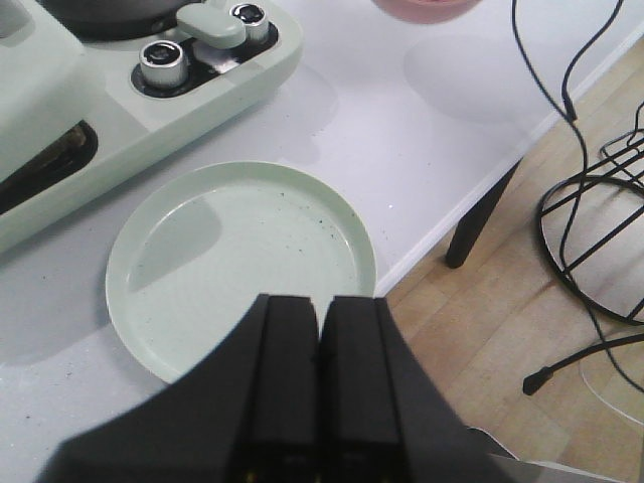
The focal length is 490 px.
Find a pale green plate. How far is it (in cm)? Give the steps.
Location: (233, 231)
Endpoints: (108, 304), (352, 211)
Size in pixels = √((352 − 108)² + (304 − 211)²) = 261 px
Real size ≈ 18.1 cm
Depth = focal length × real size / size in pixels = 490 × 18.1 / 261 = 34.0 cm
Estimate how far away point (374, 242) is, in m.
0.386
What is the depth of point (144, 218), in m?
0.362
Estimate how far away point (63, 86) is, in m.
0.285
